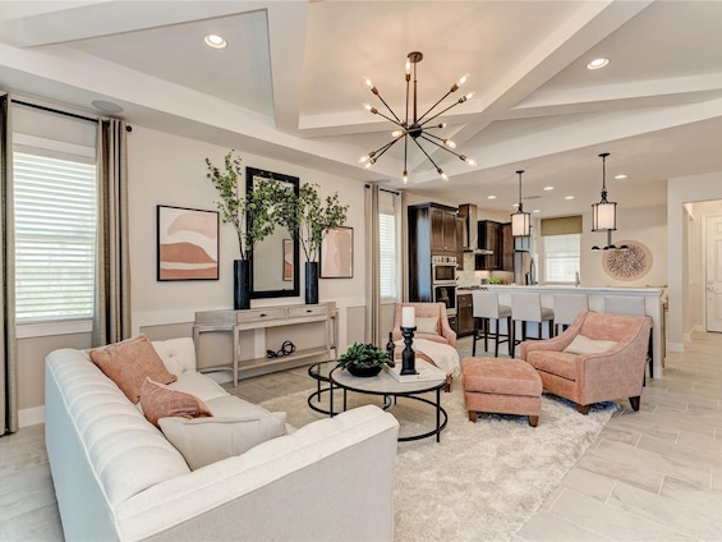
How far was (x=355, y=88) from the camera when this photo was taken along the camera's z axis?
3.66 m

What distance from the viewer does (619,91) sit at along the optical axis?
11.8ft

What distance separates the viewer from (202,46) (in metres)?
3.01

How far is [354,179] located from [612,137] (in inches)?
132

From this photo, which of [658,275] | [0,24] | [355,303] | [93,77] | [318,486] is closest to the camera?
[318,486]

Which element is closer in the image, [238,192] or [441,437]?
[441,437]

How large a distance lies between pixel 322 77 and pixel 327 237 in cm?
247

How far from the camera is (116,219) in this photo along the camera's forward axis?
3.55 m

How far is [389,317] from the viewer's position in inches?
260

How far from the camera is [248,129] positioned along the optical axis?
4.15 metres

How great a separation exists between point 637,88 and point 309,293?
4.03 meters

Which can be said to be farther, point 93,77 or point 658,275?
point 658,275

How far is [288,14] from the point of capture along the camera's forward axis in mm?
2399

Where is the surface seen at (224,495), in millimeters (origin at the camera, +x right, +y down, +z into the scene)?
(-336, 551, 943)

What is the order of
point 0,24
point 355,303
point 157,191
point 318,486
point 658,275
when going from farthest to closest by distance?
1. point 658,275
2. point 355,303
3. point 157,191
4. point 0,24
5. point 318,486

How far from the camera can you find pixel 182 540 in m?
0.86

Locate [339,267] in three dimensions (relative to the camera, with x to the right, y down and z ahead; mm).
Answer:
(-327, -47, 5743)

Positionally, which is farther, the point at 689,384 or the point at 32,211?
the point at 689,384

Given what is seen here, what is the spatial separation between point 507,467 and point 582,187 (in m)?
5.82

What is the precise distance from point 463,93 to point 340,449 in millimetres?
3561

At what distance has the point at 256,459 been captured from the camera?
1.07m

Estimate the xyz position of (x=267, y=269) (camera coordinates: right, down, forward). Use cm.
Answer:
(-118, -2, 485)

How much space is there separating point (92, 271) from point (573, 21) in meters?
4.35
